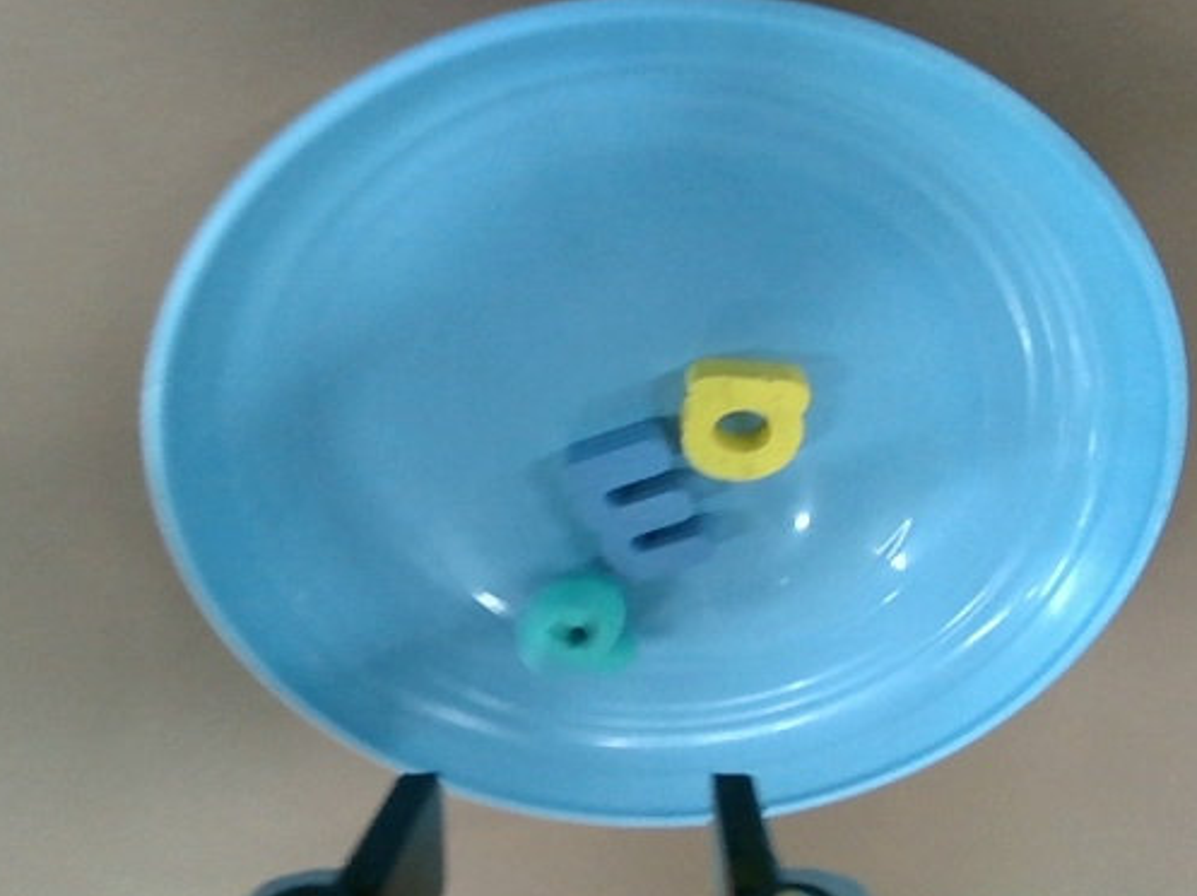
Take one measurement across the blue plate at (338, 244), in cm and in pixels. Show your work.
Real size ~ 18.6 cm
Opposite edges: (140, 409), (1186, 409)
Apparent size = 1186 - 140 = 1046 px
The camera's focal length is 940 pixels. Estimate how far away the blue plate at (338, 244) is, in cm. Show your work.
Depth = focal length * real size / apparent size = 940 * 18.6 / 1046 = 16.7 cm
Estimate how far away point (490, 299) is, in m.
0.17
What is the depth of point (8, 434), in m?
0.20
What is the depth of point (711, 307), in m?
0.17
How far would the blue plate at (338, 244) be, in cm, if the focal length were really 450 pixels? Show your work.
Depth = focal length * real size / apparent size = 450 * 18.6 / 1046 = 8.0 cm
